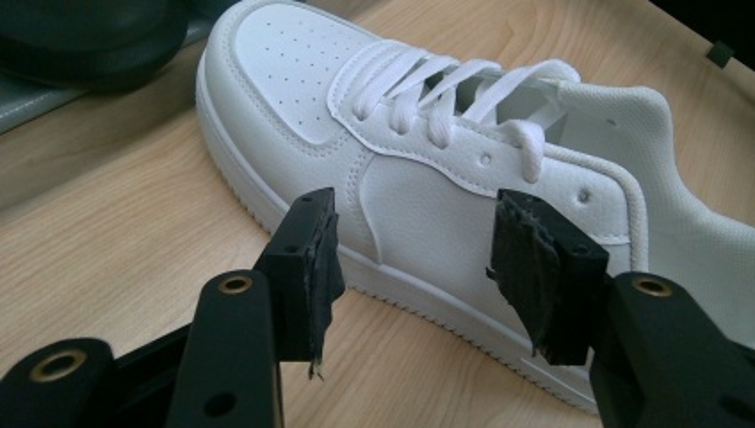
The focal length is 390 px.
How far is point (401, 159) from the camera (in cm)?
14.0
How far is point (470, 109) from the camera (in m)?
0.141
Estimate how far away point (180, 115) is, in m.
0.203
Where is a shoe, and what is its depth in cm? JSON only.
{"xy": [357, 115], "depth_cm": 14.4}
